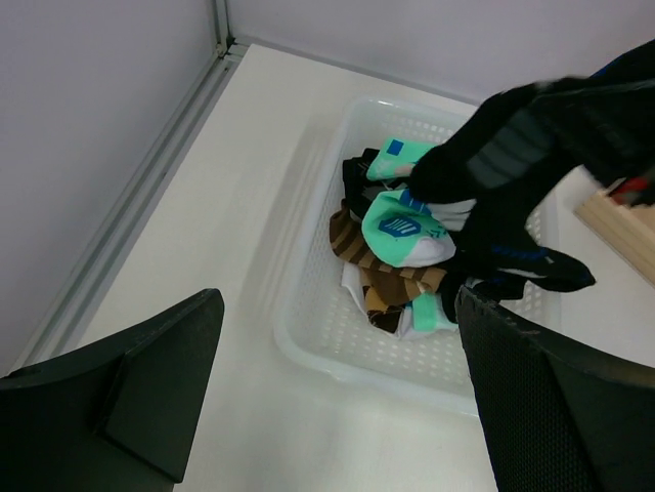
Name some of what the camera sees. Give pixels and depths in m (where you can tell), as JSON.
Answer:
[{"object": "brown striped sock", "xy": [374, 272], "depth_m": 0.454}, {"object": "black sock", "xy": [491, 164], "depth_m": 0.303}, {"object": "basket", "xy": [307, 338]}]

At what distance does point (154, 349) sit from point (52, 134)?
1.387 ft

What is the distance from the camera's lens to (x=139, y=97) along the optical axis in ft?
1.751

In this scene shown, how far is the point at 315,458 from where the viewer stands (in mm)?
394

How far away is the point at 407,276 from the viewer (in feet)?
1.429

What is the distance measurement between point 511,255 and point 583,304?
0.249m

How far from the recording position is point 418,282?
445 millimetres

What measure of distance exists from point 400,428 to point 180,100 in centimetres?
56.9

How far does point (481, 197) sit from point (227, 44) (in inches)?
22.67

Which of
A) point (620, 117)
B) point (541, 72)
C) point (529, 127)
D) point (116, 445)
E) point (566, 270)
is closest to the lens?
point (116, 445)

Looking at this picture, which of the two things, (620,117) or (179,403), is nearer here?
(179,403)

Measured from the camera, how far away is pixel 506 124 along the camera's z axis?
28.9 centimetres

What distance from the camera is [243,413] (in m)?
0.406

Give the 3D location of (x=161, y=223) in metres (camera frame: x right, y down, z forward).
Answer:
(-0.215, -0.028, 0.498)

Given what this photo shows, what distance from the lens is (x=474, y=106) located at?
67.6cm

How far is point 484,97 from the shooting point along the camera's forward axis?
2.268ft

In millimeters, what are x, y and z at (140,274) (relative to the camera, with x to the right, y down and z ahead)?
(-224, 32, 465)
